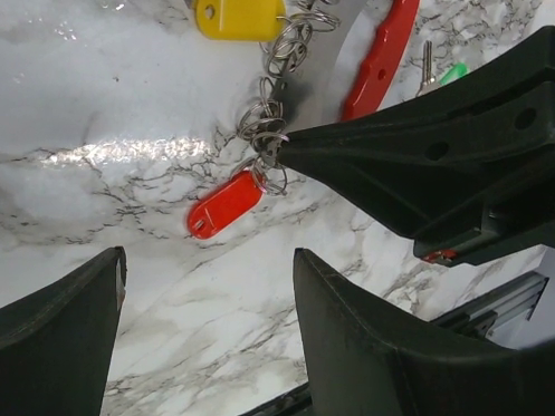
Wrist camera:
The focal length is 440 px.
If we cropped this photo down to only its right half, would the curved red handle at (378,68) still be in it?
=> Yes.
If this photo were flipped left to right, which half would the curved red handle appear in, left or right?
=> Left.
